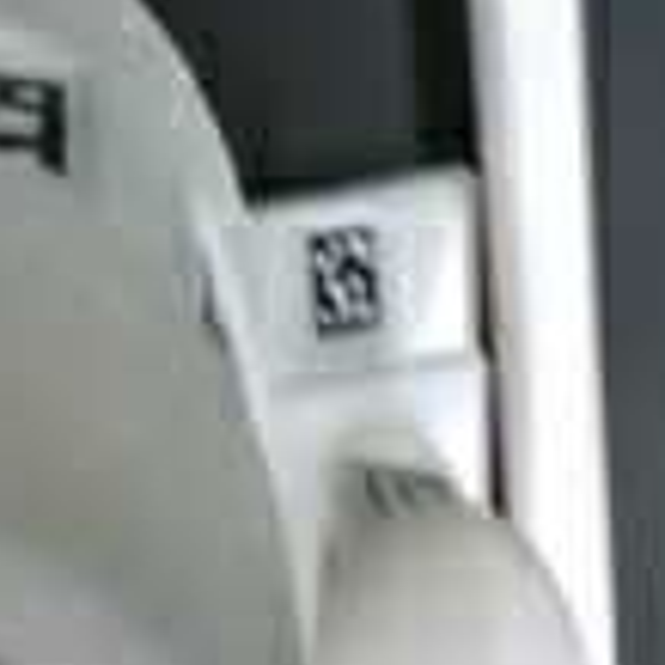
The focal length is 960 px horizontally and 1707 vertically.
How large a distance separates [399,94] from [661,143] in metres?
0.085

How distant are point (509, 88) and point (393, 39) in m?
0.040

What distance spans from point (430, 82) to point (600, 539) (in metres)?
0.093

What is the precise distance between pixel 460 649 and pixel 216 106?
13.7cm

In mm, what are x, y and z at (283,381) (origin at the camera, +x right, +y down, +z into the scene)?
(-15, 8, 290)

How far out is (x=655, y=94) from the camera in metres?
0.315

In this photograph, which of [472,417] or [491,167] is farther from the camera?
[491,167]

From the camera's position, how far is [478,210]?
303mm

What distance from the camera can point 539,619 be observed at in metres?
0.193

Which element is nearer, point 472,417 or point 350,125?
point 472,417

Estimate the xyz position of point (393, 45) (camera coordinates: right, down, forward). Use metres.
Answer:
(0.018, -0.049, 0.298)

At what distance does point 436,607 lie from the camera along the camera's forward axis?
0.625 feet

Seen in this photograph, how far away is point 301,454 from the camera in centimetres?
24.4

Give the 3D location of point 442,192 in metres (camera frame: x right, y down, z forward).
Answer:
(0.033, -0.024, 0.297)

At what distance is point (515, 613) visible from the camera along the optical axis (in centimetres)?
19.2

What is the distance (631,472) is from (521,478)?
0.052m

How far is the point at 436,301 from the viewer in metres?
0.296

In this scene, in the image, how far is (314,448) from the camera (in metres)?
0.244

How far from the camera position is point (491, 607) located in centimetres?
19.1

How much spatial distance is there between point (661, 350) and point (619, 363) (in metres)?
0.014
